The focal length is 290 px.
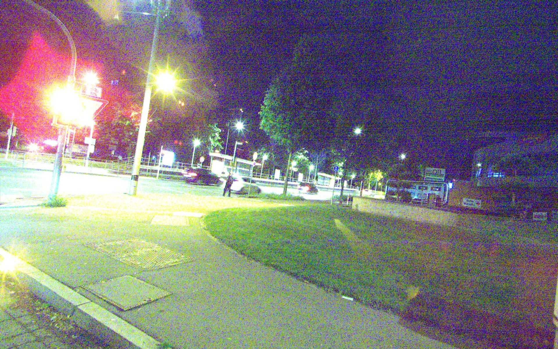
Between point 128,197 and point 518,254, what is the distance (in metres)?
13.4

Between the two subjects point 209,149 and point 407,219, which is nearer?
point 407,219

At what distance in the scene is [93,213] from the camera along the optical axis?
7700 millimetres

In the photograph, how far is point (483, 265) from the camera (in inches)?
193

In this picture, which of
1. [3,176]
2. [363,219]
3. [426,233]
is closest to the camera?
[426,233]

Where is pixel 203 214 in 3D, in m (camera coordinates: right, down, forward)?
(-2.60, 1.05, 9.72)

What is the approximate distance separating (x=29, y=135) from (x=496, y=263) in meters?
65.8

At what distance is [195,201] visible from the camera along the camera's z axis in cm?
1356

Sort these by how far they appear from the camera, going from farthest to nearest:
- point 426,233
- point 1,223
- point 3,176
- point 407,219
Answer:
point 1,223
point 3,176
point 407,219
point 426,233

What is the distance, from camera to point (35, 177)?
16.0 metres

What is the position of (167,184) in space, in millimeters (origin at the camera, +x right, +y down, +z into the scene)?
(-9681, 157, 24548)

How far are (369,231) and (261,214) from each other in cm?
353

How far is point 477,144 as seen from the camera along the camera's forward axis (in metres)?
55.9

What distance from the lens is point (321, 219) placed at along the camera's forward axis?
729cm

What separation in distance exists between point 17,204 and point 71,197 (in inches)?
104

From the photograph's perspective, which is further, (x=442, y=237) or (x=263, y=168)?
(x=263, y=168)

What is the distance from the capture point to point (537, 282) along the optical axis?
4482mm

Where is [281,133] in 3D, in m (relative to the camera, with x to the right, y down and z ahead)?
(0.07, -3.99, 24.63)

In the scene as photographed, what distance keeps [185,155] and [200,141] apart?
4.20m

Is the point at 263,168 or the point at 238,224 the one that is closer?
the point at 238,224

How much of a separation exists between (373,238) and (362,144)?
3042cm

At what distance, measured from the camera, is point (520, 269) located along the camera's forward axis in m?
4.88

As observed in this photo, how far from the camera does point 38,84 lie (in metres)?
42.0
